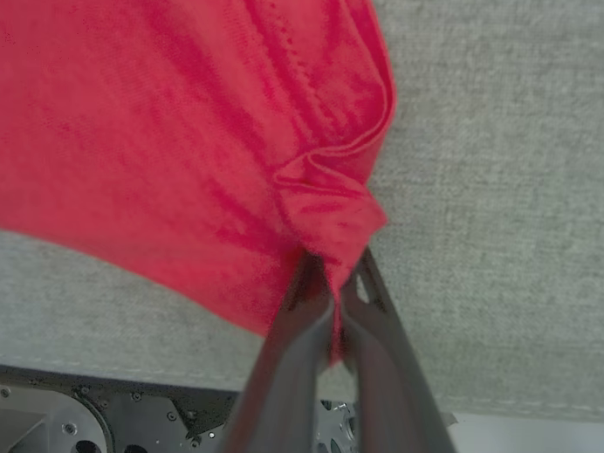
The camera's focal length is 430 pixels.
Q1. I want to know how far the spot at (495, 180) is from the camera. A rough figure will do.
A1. It's about 4 in away.

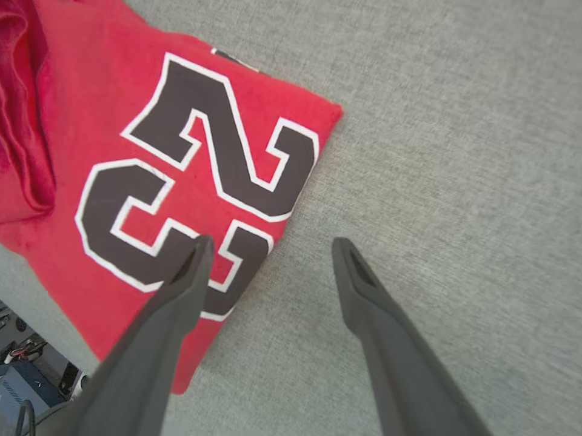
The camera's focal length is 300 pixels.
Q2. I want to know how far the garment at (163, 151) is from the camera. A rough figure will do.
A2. It's about 5 in away.

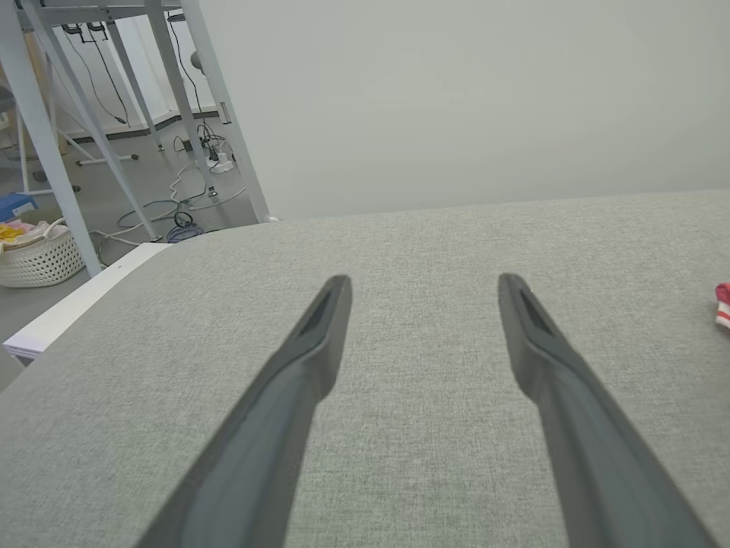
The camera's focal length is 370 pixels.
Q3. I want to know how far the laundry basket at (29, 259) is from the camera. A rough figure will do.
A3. It's about 44 in away.

